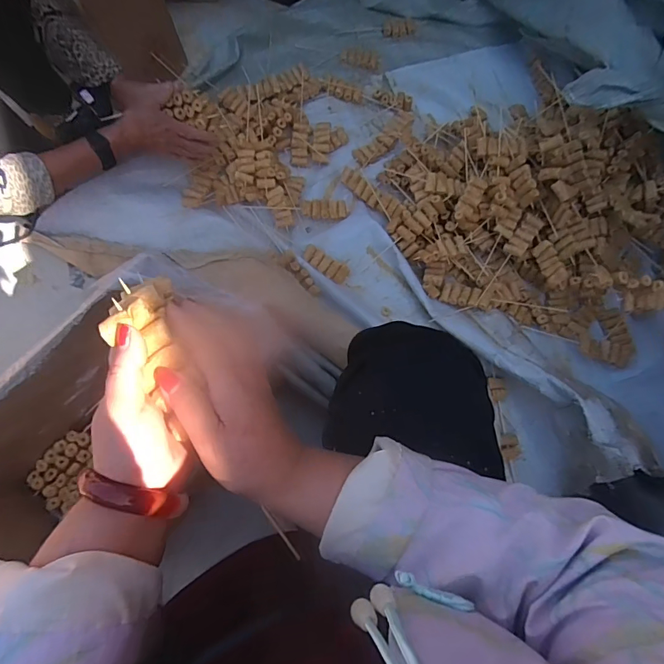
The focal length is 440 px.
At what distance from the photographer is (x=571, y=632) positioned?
238 mm

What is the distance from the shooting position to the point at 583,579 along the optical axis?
0.252 meters

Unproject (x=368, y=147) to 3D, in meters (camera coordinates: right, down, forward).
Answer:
(0.081, -0.407, 0.963)

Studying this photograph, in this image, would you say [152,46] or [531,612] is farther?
[152,46]

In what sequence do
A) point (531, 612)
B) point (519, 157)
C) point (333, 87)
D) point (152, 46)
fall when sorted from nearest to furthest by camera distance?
point (531, 612) → point (519, 157) → point (152, 46) → point (333, 87)

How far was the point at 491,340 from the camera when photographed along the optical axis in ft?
2.595

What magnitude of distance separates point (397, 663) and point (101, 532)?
0.185 meters

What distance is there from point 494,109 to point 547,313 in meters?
0.525

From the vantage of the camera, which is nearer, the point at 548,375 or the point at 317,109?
the point at 548,375

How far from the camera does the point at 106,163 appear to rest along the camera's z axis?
0.714 meters

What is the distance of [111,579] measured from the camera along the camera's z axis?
0.839ft

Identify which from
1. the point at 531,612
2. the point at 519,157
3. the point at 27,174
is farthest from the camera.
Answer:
the point at 519,157

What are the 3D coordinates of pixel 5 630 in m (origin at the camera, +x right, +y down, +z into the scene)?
(-0.171, 0.156, 0.229)

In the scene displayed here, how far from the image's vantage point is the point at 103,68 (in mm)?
754

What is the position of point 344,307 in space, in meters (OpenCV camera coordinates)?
(0.024, -0.046, 0.831)

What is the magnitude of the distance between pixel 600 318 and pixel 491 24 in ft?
2.563

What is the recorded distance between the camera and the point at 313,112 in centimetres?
101.7

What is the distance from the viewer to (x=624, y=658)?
0.668 ft

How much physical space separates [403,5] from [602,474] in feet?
3.797

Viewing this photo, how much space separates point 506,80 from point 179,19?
82.4 centimetres

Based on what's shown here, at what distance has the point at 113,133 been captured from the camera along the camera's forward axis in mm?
718

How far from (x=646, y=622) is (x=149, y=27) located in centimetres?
115.4
